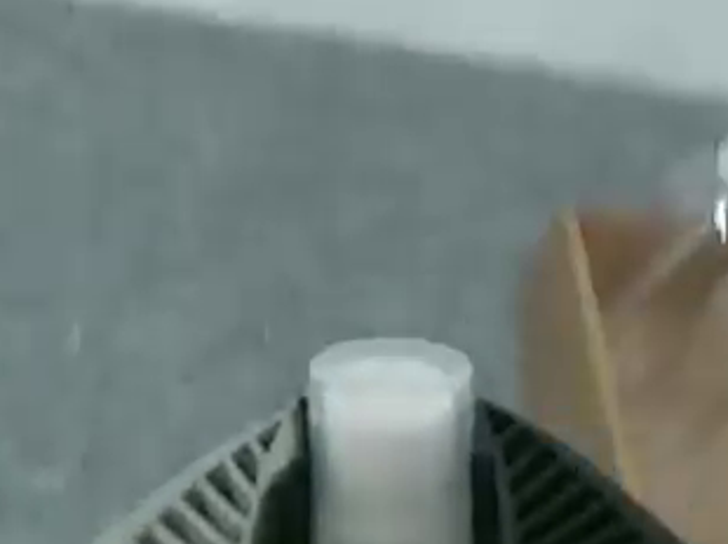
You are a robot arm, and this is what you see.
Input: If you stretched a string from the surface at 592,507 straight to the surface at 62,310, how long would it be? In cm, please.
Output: approx. 31.0 cm
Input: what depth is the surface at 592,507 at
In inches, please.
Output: approx. 4.1 in
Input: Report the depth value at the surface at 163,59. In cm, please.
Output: approx. 49.6 cm
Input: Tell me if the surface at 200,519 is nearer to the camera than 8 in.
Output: yes
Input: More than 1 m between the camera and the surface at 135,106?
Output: no
